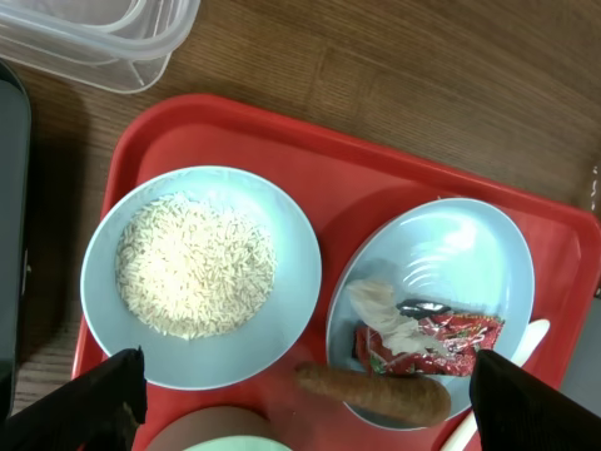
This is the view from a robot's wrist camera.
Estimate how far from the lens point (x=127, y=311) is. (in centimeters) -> 22.8 cm or so.
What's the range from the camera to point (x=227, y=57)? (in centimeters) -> 23.3 cm, roughly.
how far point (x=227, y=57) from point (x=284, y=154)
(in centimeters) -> About 6.5 cm, straight-line.
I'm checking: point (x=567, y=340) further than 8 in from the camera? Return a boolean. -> True
